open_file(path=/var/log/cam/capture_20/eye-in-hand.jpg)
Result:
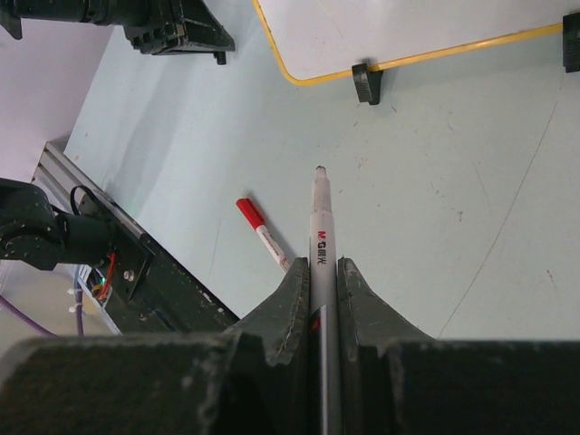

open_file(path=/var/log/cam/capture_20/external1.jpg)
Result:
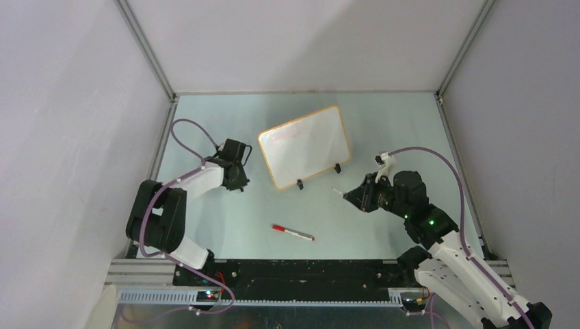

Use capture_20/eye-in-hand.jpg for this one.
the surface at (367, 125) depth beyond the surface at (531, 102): 0.081 m.
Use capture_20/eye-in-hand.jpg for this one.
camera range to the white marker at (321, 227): 0.139 m.
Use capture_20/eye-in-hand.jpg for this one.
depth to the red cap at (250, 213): 0.394 m.
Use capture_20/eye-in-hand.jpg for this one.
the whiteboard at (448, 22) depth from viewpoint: 0.272 m.
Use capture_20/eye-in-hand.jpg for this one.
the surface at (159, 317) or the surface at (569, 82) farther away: The surface at (159, 317).
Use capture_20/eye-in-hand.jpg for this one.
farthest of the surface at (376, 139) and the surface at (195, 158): The surface at (195, 158).
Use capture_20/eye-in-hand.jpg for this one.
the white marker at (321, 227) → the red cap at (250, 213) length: 0.260 m.
